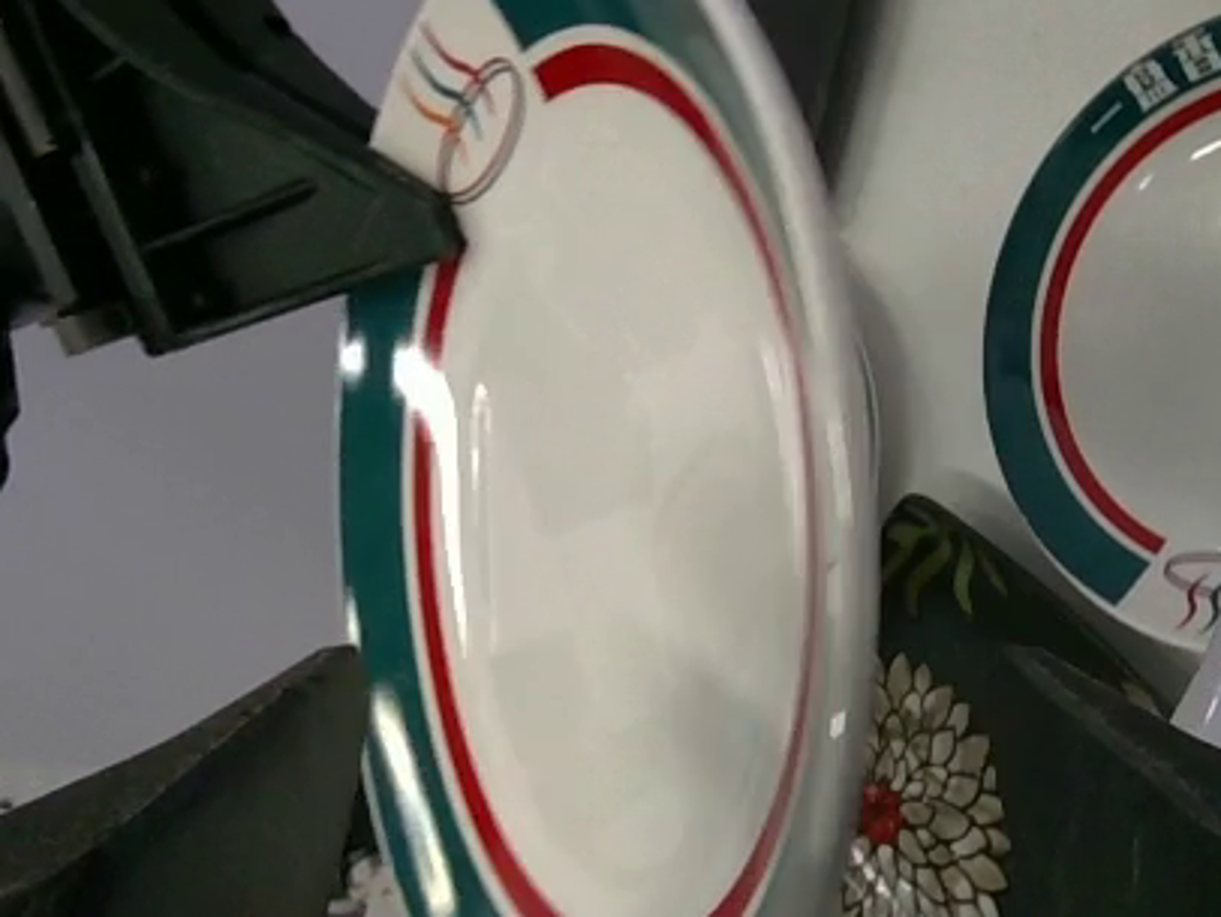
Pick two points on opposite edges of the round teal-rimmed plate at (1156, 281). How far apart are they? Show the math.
Actual span ~ 19.0 cm
Opposite edges: (1082, 591), (1214, 23)
Span in pixels = sqrt((1214 - 1082)**2 + (591 - 23)**2) = 583 px
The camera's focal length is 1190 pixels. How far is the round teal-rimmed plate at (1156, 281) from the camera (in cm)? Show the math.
Depth = focal length * actual span / span in pixels = 1190 * 19.0 / 583 = 38.8 cm
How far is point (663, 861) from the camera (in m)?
0.184
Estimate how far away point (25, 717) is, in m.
0.848
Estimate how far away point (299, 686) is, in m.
0.127
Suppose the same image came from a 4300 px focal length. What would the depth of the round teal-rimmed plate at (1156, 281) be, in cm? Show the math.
Depth = focal length * actual span / span in pixels = 4300 * 19.0 / 583 = 140.1 cm
